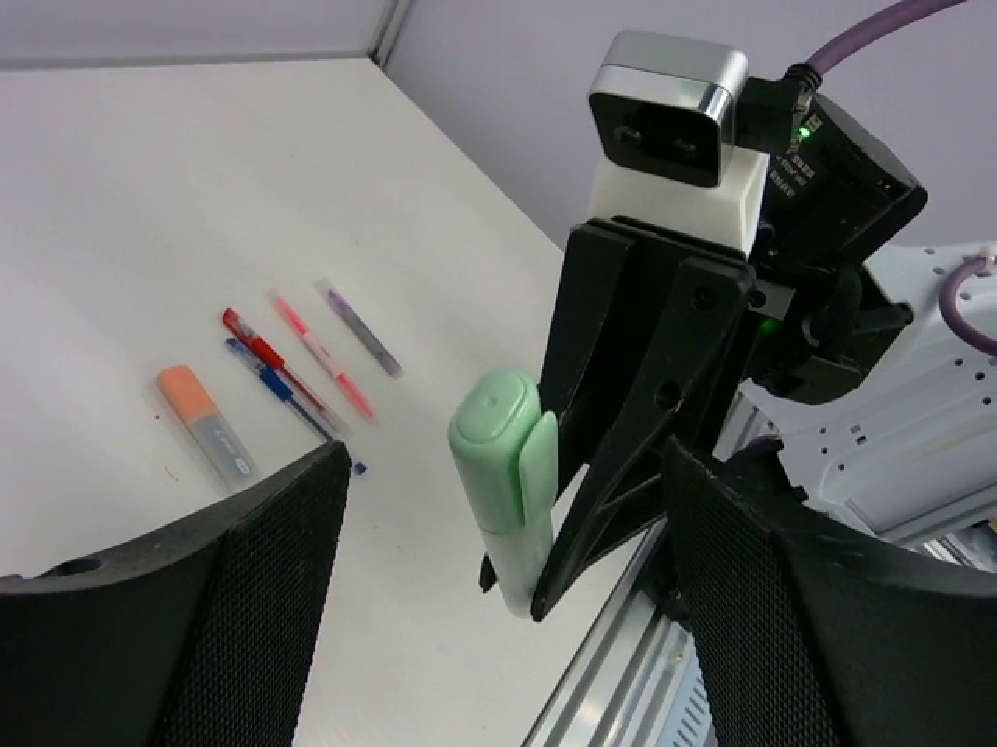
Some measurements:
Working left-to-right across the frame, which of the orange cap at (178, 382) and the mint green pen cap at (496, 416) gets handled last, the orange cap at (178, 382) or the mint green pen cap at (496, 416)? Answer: the mint green pen cap
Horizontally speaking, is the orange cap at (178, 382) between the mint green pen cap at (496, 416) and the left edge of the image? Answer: yes
